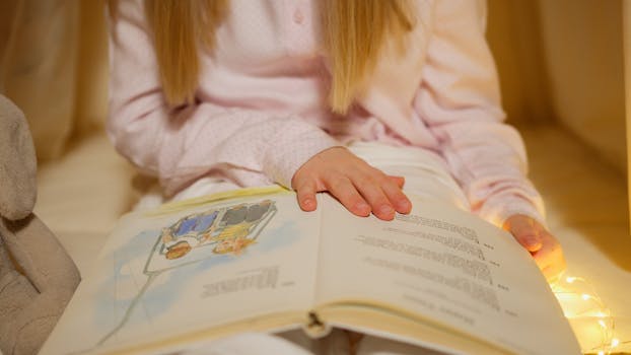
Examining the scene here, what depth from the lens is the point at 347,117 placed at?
843 mm

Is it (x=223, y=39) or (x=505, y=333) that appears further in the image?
(x=223, y=39)

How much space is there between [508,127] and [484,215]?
139mm

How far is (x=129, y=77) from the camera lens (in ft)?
2.70

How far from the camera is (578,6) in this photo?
0.93 meters

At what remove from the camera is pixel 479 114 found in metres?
0.86

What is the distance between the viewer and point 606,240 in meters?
0.78

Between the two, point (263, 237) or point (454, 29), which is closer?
point (263, 237)

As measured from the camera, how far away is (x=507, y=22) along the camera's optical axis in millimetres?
1123

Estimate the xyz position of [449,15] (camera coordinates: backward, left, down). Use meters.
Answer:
(-0.82, -0.14, -0.17)

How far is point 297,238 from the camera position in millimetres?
549

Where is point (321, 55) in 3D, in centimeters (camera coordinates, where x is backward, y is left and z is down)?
(-79, -1, -13)

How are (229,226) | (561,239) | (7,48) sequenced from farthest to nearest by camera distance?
(7,48), (561,239), (229,226)

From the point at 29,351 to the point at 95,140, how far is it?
1.98ft

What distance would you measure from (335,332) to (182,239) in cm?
14

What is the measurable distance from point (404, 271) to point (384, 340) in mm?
48

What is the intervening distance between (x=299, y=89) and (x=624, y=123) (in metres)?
0.39

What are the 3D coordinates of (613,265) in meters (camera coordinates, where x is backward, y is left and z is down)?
(-0.73, -0.29, 0.08)

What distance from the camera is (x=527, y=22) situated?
110cm

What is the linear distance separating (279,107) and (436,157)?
7.1 inches

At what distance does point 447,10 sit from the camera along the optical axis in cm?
82

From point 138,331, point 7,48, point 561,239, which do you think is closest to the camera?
point 138,331

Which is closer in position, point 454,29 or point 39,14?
point 454,29
